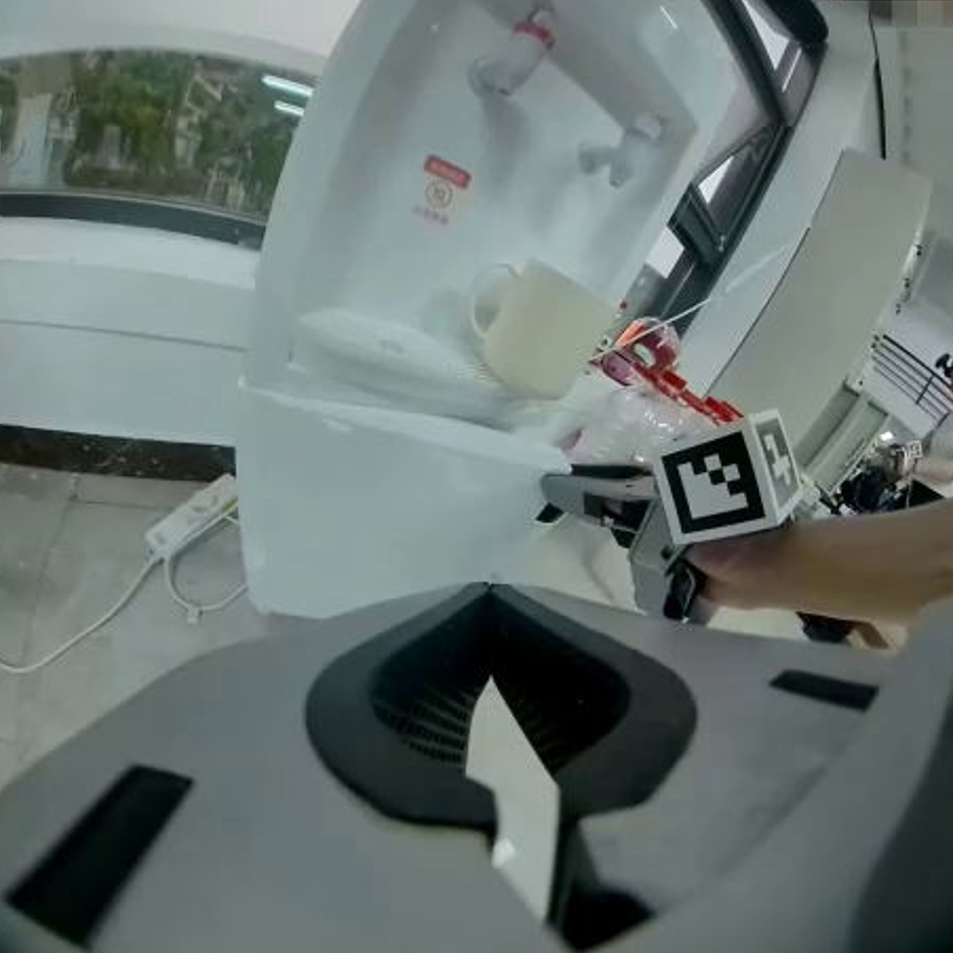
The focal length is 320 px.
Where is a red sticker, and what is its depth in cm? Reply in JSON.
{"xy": [448, 192], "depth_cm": 19.7}
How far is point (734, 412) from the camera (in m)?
0.944
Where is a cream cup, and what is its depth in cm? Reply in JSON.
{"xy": [545, 327], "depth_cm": 22.0}
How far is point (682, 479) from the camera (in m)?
0.175
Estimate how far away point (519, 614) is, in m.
0.087
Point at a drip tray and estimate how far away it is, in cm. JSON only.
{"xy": [376, 344], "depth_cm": 20.7}
